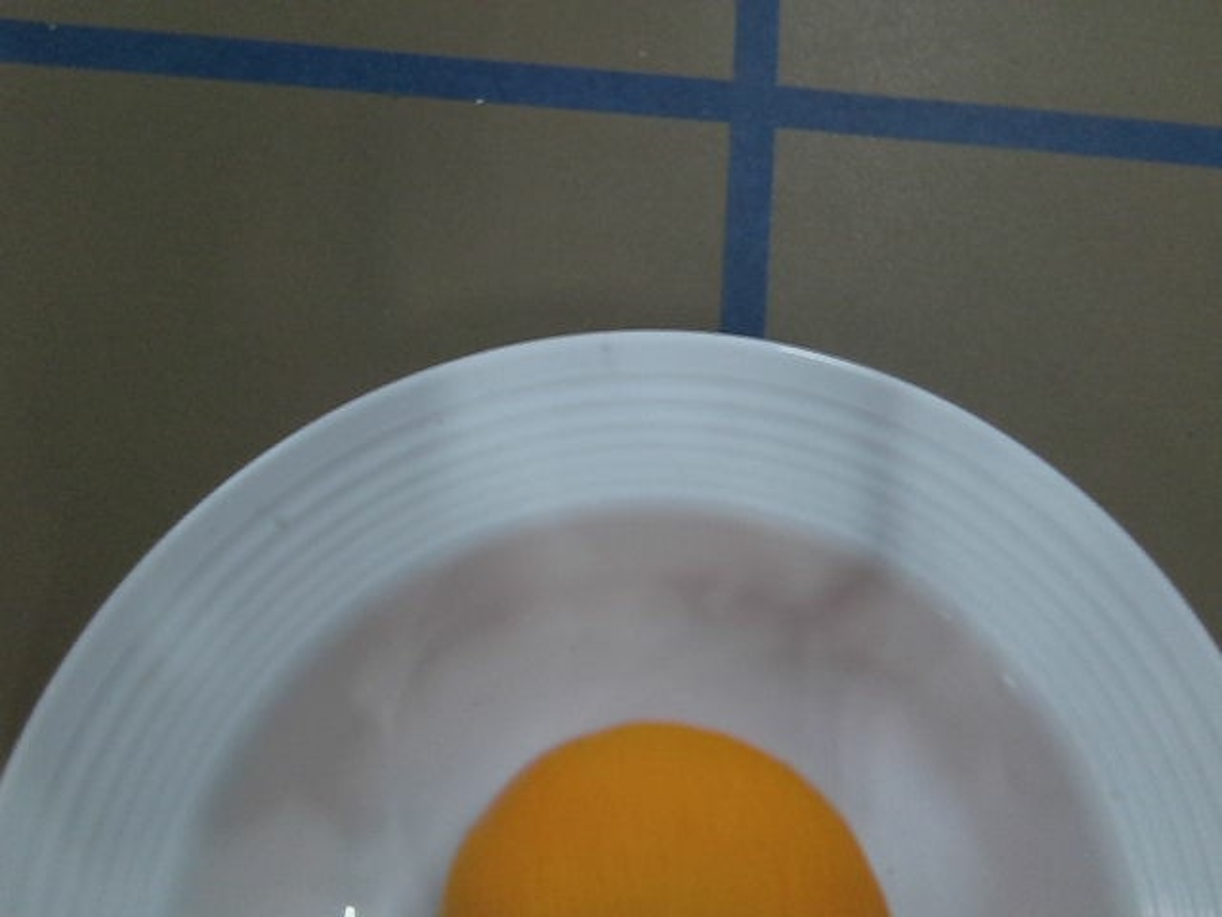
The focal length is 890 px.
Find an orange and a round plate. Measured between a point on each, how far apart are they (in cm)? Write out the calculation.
Orange: pixel (638, 820), depth ~ 15.6 cm
Round plate: pixel (541, 543), depth ~ 16.4 cm
Difference in the image plane ~ 5.1 cm
Depth difference = 16.4 - 15.6 = 0.8 cm
Distance = sqrt(difference in the image plane**2 + depth difference**2) = sqrt(5.1**2 + 0.8**2) = 5.2 cm
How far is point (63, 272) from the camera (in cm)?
18.8
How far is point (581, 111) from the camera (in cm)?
19.7
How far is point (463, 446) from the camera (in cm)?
15.8
